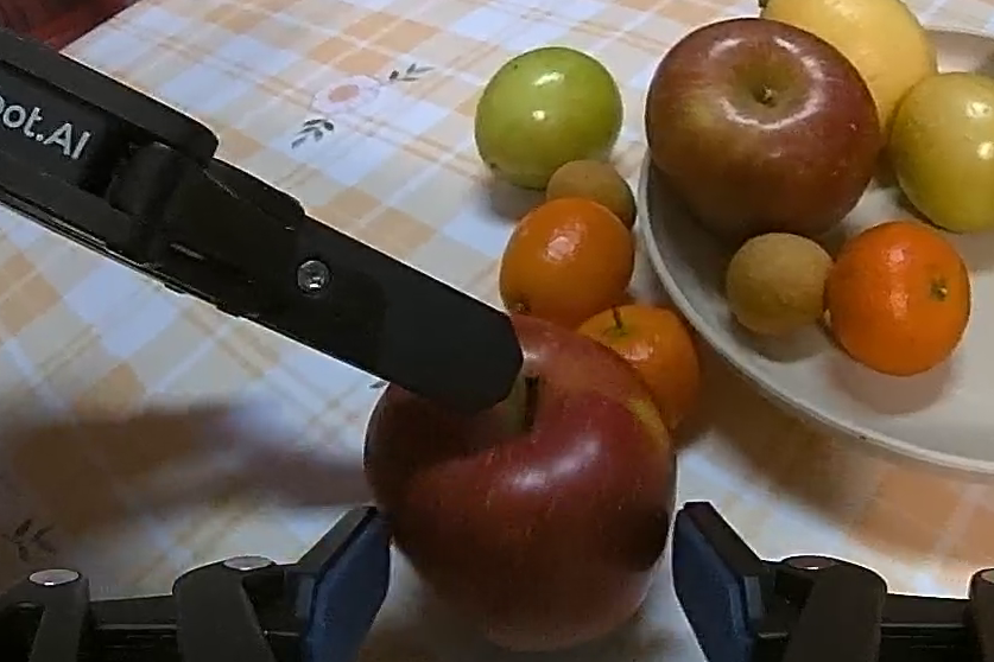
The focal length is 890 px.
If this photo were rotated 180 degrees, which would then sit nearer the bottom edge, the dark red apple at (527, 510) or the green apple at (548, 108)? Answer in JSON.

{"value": "the green apple"}

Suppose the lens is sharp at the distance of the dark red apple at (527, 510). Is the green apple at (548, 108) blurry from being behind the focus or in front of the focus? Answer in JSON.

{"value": "behind the focus"}

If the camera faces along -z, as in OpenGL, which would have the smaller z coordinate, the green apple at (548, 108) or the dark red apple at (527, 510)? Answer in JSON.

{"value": "the green apple"}

